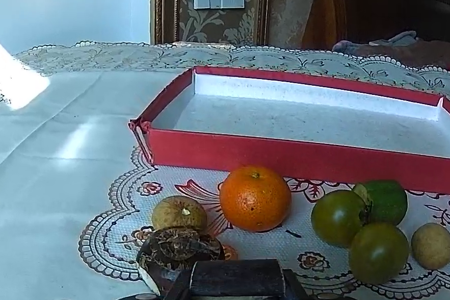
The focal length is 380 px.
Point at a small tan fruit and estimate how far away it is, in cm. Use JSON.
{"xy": [176, 209], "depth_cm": 20.7}
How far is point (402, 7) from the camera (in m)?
1.519
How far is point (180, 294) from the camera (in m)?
0.120
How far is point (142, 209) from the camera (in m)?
0.243
